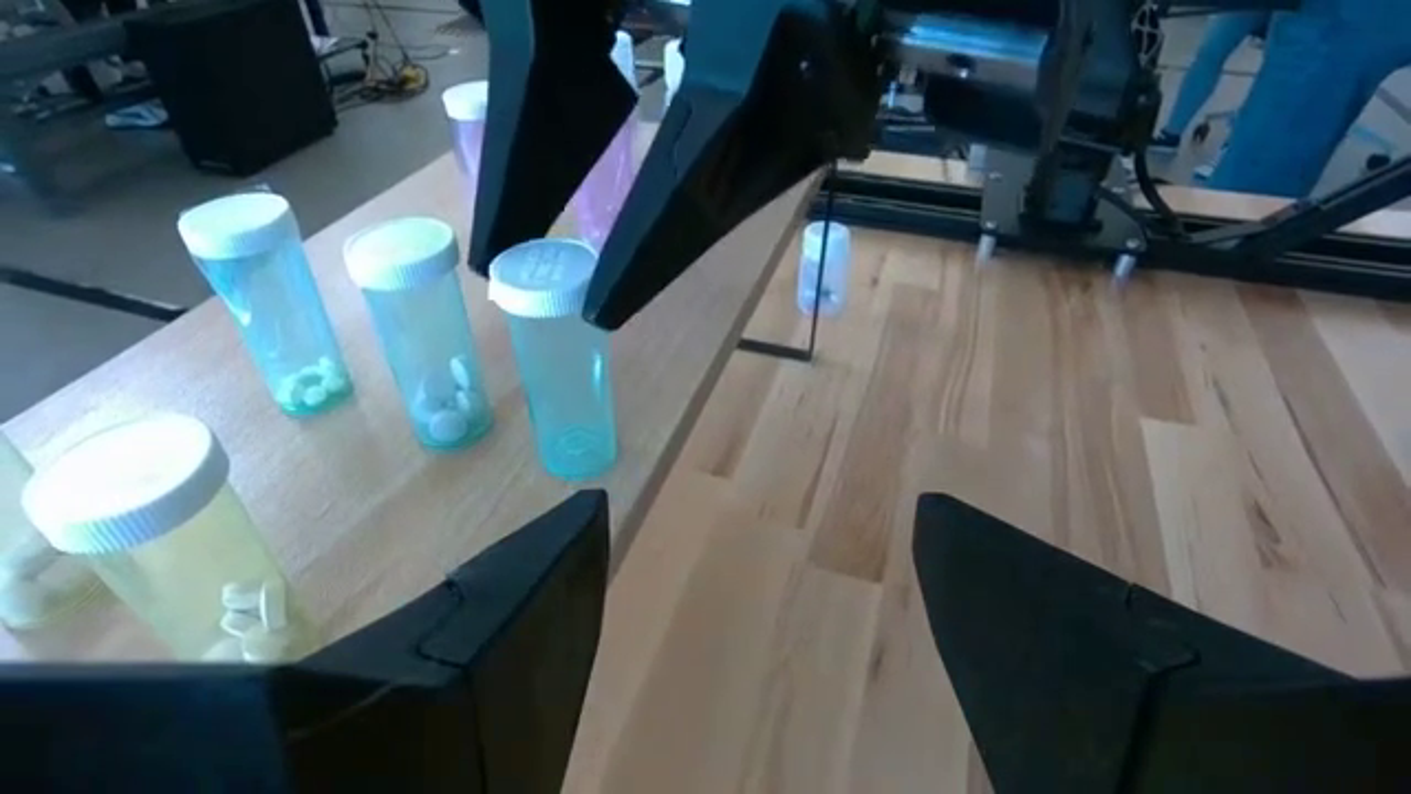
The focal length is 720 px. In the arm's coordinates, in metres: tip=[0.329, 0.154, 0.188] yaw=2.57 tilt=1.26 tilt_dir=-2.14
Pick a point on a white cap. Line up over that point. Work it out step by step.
White cap: at (135, 477)
Spot straight below the gripper: below the image
Offset right in the image: about -0.103 m
Offset up in the image: about 0.006 m
Image right, in the arm's axes = (cos(yaw), sin(yaw)) = (cos(2.57), sin(2.57)) = (-0.841, 0.541)
Image up, in the arm's axes = (-sin(yaw), cos(yaw)) = (-0.541, -0.841)
Move = offset right * image right + offset up * image up = -0.103 * (-0.841, 0.541) + 0.006 * (-0.541, -0.841) = (0.083, -0.061) m
New position = tip + move = (0.329, 0.154) + (0.083, -0.061) = (0.412, 0.093) m
Distance to move = sqrt(0.083^2 + (-0.061)^2) = 0.103 m
Lined up before moving (within 0.02 m)? 0.103 >= 0.02, so no
